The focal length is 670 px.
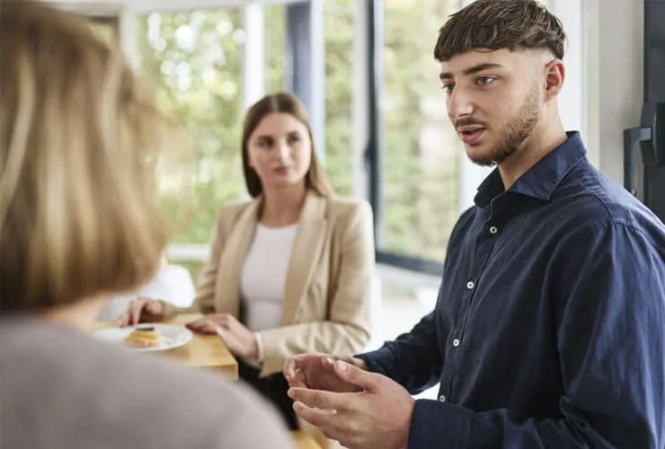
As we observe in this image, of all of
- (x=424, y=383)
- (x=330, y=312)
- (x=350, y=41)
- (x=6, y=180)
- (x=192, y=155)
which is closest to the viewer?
(x=6, y=180)

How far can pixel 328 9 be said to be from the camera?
3.33 meters

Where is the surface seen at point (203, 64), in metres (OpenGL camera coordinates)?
(-0.69, 0.86, -3.58)

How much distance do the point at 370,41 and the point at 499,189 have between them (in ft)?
6.46

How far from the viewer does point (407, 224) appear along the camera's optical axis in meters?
2.98

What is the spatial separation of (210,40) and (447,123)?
1560 mm

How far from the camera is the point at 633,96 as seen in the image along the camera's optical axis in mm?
1486

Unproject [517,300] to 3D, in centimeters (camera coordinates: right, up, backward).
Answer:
(29, -12, -106)

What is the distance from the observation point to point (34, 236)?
0.47 meters

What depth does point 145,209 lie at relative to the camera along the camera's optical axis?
52cm

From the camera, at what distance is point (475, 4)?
49.1 inches

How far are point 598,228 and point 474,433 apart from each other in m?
0.36

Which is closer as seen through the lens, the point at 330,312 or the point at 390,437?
the point at 390,437

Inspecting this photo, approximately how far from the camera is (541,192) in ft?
3.68

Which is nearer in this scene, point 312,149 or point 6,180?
point 6,180

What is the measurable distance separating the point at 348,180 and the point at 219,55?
0.98 m

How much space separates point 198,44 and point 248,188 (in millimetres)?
1385

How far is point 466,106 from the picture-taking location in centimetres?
123

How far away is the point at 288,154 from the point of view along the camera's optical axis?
90.0 inches

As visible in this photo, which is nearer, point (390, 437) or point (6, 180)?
point (6, 180)

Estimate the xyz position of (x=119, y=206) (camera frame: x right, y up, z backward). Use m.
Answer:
(-0.16, 0.01, -0.50)

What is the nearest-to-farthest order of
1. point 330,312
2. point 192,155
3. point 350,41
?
1. point 192,155
2. point 330,312
3. point 350,41

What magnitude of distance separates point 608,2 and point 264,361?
132 centimetres
